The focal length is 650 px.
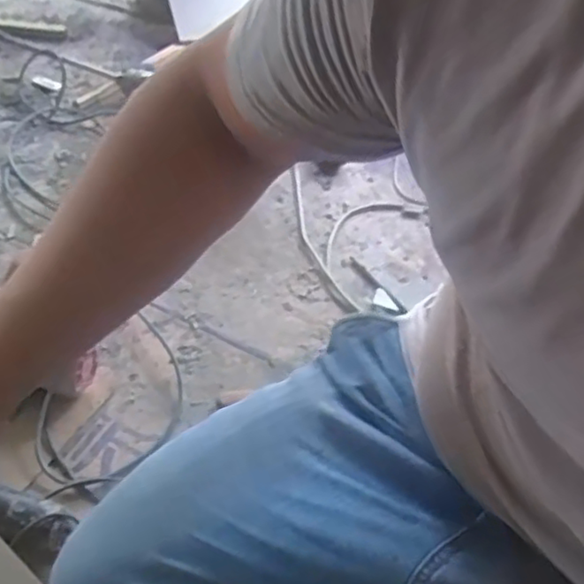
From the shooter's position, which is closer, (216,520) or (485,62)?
(485,62)

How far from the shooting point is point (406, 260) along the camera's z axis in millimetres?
1139

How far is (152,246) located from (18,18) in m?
1.459

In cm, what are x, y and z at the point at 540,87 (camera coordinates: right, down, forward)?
(7.4, -6.0, 22.2)

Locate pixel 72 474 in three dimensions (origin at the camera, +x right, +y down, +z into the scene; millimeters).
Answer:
(-291, 241, 811)

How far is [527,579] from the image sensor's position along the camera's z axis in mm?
362

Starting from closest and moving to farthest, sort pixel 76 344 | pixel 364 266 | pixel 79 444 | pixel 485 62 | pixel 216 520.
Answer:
1. pixel 485 62
2. pixel 76 344
3. pixel 216 520
4. pixel 79 444
5. pixel 364 266

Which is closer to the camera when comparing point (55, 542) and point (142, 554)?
point (142, 554)

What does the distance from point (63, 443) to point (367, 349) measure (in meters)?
0.505

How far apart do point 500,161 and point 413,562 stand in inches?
10.23

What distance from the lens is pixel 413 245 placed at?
45.67 inches

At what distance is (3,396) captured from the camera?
366 mm

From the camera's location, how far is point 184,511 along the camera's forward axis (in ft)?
1.475

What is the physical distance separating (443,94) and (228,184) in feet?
0.644

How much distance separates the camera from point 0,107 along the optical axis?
1357 mm

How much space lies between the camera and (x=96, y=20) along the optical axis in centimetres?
161.3

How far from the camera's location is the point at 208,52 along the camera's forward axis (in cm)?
40.7

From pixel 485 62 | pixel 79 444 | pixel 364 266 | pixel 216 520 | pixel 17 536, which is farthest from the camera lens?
pixel 364 266

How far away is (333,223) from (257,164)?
75.5 cm

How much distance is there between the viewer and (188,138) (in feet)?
1.338

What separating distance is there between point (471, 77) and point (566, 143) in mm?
39

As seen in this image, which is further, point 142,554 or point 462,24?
point 142,554

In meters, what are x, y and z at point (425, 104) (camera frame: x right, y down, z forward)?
(0.045, -0.064, 0.252)
